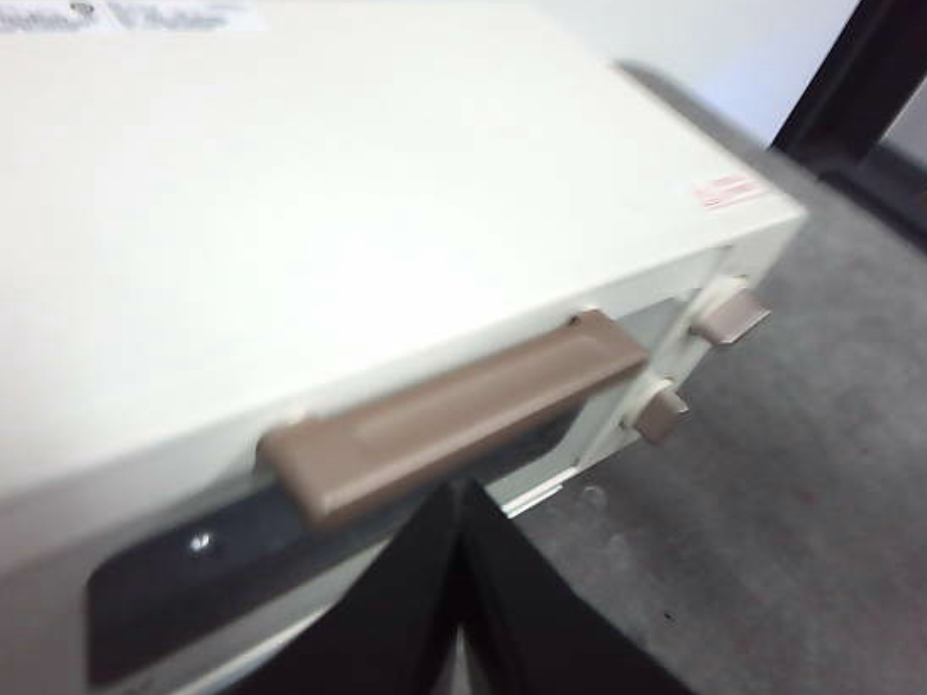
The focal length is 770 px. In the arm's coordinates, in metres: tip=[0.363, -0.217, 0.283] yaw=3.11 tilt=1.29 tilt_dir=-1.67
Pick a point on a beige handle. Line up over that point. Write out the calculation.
Beige handle: pixel (343, 463)
Going straight down, the gripper lands at: (402, 663)
Error right in the image ~ -0.018 m
Error up in the image ~ 0.055 m
Image right, in the arm's axes = (cos(yaw), sin(yaw)) = (cos(3.11), sin(3.11)) = (-1.000, 0.032)
Image up, in the arm's axes = (-sin(yaw), cos(yaw)) = (-0.032, -1.000)
Move = error right * image right + error up * image up = -0.018 * (-1.000, 0.032) + 0.055 * (-0.032, -1.000) = (0.016, -0.056) m
New position = tip + move = (0.363, -0.217) + (0.016, -0.056) = (0.379, -0.273) m
Distance to move = sqrt(0.016**2 + (-0.056)**2) = 0.058 m
Lined up before moving (within 0.02 m)? 0.058 >= 0.02, so no
